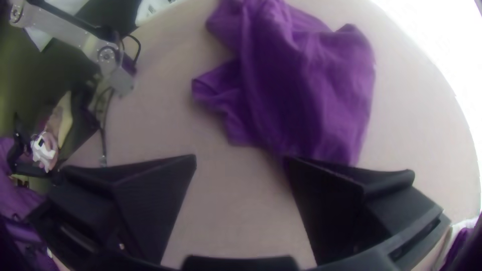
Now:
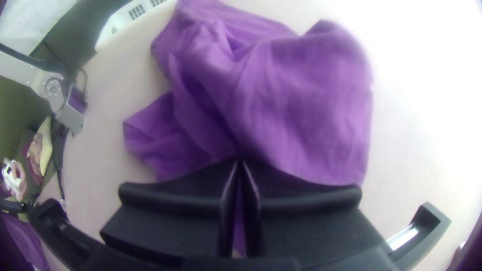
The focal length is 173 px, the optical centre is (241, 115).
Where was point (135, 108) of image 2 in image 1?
[195, 72]
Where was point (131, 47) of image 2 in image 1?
[180, 24]
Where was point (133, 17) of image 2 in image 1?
[170, 0]
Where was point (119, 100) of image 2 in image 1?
[177, 65]
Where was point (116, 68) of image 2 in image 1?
[167, 40]
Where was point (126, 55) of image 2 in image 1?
[176, 30]
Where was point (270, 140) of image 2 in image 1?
[319, 83]
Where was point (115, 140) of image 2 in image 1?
[176, 97]
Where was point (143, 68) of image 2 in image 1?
[198, 41]
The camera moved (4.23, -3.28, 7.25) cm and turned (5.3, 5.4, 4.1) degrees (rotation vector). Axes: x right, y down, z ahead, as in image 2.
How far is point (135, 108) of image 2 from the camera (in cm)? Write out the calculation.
Same point in image 1: (195, 72)
Lens distortion: too large to triangulate
Depth by eye ≈ 22.1 cm
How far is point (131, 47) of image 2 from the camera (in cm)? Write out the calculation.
Same point in image 1: (180, 24)
Lens distortion: too large to triangulate
Depth by eye ≈ 32.1 cm
